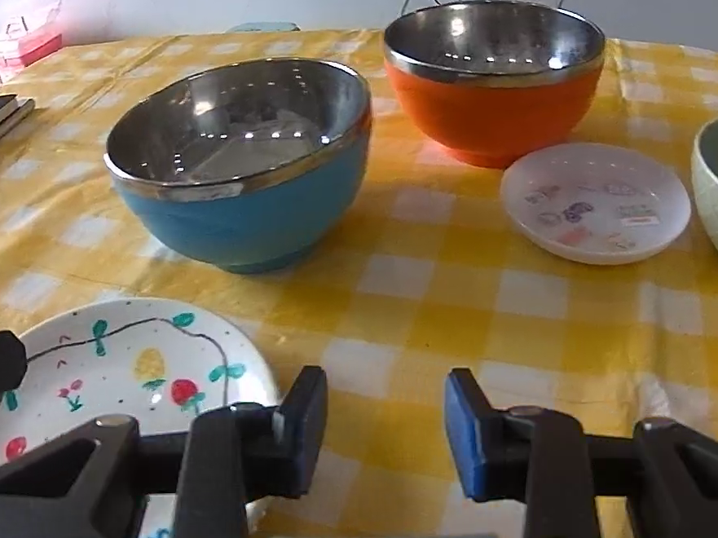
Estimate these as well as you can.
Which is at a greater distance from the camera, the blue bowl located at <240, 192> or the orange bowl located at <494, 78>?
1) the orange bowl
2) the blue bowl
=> 1
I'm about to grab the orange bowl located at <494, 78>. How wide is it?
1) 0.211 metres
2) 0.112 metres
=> 2
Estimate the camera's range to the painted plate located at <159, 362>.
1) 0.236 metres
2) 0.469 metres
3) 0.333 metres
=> 1
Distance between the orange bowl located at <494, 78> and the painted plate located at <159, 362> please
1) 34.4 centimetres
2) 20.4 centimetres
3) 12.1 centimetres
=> 2
